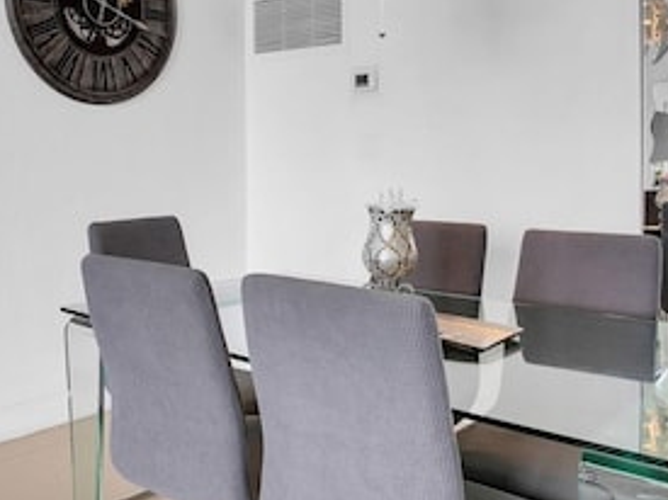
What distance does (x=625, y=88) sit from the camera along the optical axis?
2.91 meters

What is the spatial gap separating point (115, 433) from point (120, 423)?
31 mm

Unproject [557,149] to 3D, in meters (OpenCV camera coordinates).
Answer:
(0.88, -0.41, 3.10)

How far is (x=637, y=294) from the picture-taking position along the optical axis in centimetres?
243

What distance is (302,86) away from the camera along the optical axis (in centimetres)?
390

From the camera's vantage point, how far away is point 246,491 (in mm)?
1743

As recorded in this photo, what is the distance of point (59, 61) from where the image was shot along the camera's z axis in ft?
10.9

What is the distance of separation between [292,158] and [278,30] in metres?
0.68

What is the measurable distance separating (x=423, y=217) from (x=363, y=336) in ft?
7.47

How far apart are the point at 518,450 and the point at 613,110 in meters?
1.52

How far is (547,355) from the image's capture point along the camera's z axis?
1991 millimetres

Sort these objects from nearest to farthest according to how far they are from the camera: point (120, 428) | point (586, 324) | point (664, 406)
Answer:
1. point (664, 406)
2. point (120, 428)
3. point (586, 324)

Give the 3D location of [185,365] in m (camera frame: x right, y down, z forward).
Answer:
(-0.32, 0.24, 1.71)

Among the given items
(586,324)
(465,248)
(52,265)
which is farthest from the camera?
(52,265)

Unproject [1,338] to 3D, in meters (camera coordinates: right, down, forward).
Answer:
(-1.39, 0.36, 3.29)

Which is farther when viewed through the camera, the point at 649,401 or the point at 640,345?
the point at 640,345

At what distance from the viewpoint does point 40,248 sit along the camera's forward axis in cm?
338

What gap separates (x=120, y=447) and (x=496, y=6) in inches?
89.3

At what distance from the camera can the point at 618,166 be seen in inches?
117

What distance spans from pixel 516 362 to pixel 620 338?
15.8 inches

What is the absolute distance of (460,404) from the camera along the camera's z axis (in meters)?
1.63

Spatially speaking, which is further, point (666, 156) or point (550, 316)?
point (666, 156)

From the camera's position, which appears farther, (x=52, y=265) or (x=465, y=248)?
(x=52, y=265)
